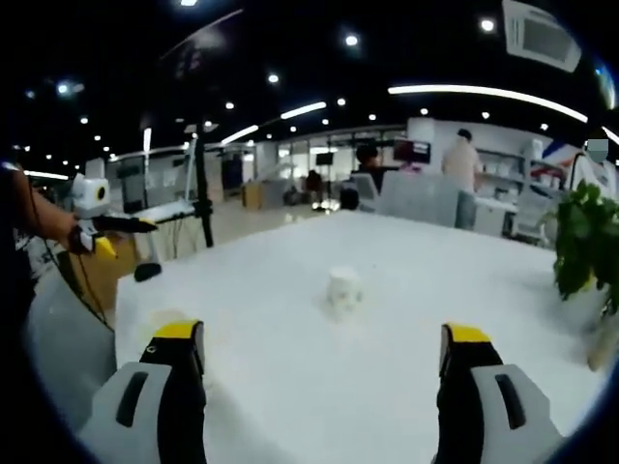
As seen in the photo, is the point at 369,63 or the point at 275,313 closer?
the point at 275,313

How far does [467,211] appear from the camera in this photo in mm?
1803

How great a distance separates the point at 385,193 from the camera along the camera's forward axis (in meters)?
1.099

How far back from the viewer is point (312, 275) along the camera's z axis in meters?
0.475

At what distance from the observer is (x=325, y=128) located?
18.920 ft

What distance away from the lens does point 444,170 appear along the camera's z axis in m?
1.848

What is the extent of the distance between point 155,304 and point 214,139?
740.5 cm

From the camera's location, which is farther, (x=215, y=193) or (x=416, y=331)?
(x=215, y=193)

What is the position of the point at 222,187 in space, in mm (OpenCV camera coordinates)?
(-3053, -1521, 5886)

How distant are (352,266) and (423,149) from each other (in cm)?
277.9

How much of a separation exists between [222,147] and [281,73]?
3736 mm

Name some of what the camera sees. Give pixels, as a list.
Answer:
- plant (585,239)

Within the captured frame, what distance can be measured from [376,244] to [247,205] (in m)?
5.365

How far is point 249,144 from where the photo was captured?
5.795m

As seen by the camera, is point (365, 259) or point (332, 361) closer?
point (332, 361)

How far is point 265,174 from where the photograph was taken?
558.1 cm

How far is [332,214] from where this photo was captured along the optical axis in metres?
1.127

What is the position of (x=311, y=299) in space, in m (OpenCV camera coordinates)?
(-0.014, 0.124, 0.380)
